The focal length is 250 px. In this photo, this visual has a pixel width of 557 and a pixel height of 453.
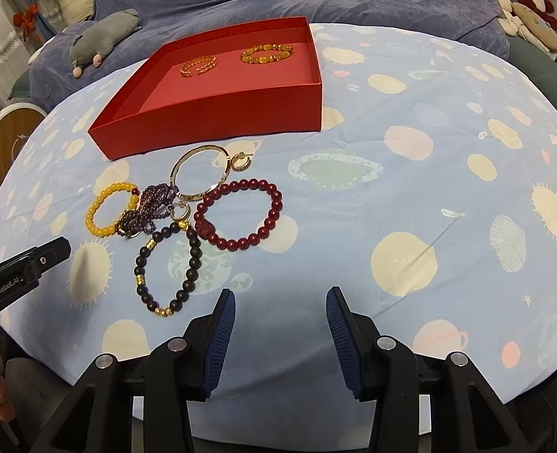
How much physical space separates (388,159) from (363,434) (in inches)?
7.94

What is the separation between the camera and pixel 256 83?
0.276 meters

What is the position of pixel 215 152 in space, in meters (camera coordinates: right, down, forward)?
(-0.058, -0.068, 0.223)

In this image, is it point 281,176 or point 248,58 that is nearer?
point 281,176

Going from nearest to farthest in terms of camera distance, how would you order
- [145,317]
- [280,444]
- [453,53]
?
[280,444]
[145,317]
[453,53]

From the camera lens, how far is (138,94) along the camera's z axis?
0.287 m

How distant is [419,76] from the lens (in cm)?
25.8

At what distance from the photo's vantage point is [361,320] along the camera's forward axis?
0.297ft

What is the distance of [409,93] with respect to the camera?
0.239 meters

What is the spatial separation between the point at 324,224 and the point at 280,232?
0.101 ft

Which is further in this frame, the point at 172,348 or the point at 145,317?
the point at 145,317

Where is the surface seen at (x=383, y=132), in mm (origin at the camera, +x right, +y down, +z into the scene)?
(96, -87, 209)

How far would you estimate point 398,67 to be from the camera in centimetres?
27.3

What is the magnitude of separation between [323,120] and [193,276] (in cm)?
17.8

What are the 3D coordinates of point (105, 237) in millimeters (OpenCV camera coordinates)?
(-160, 9, 196)

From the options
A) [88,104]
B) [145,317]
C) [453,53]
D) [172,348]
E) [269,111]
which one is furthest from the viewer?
[88,104]

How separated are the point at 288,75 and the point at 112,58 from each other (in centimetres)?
101.4

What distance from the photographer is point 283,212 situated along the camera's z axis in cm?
18.2

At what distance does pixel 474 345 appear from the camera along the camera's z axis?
114 mm

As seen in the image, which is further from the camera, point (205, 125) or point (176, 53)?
point (176, 53)

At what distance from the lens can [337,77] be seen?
0.263 meters

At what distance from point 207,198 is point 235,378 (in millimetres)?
131

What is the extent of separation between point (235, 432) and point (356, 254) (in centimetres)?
13.7
